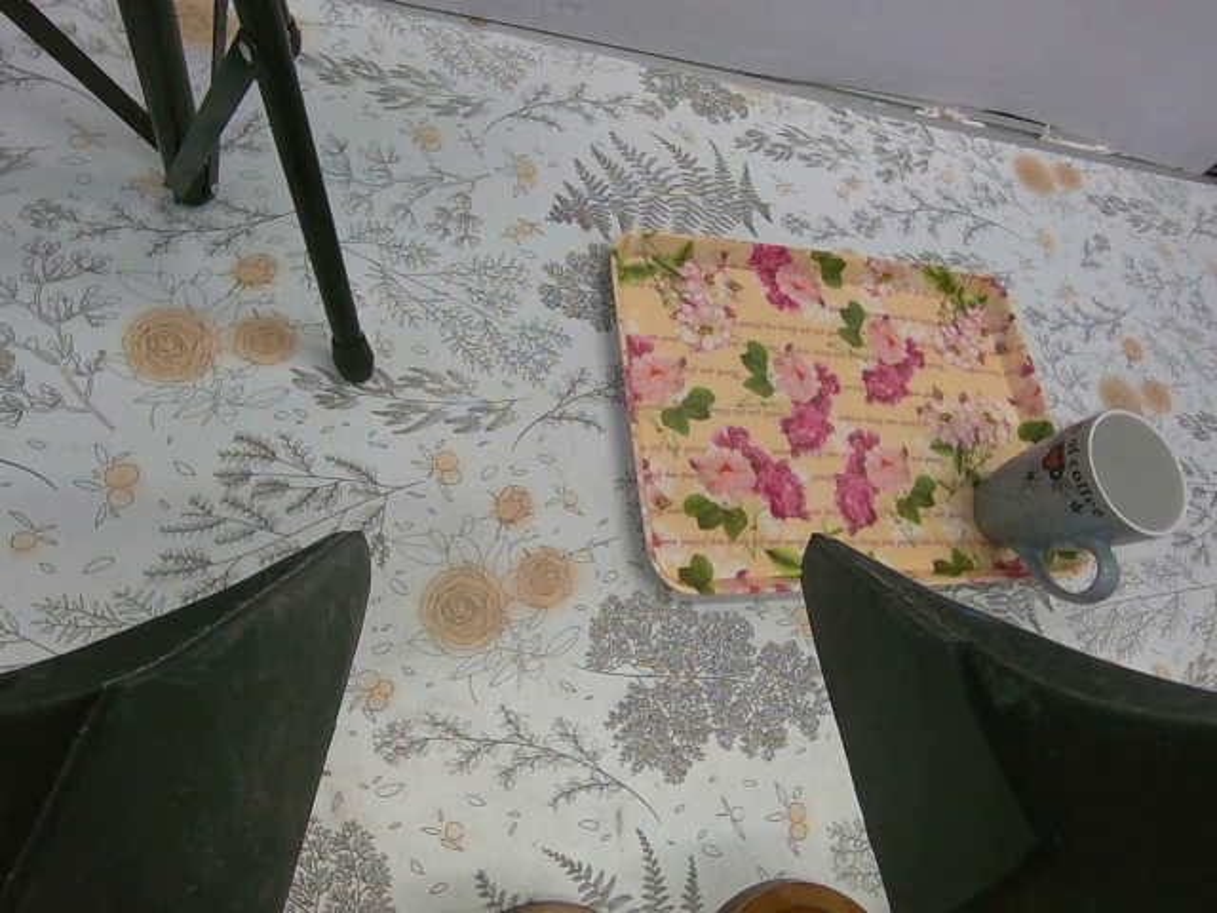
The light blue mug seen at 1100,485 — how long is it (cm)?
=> roughly 9.4 cm
